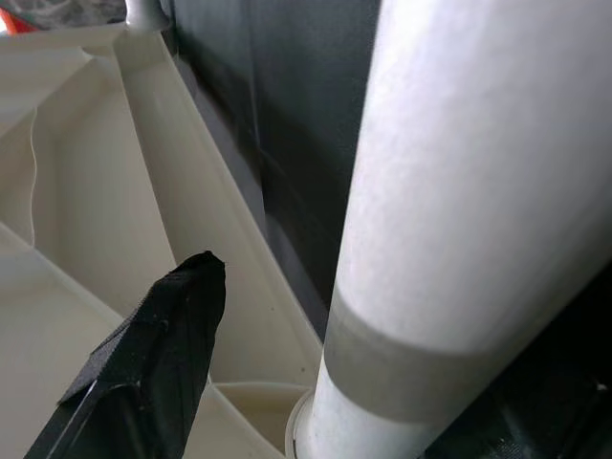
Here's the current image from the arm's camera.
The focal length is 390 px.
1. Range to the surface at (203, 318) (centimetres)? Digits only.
8.8
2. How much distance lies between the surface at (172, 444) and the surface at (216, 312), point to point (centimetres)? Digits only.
3.1
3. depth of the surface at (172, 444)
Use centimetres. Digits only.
7.2
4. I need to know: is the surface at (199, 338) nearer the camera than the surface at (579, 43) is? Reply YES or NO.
NO.
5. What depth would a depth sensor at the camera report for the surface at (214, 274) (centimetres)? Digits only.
9.3
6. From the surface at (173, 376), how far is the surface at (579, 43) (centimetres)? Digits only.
8.2
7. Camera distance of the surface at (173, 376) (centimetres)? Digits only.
7.2
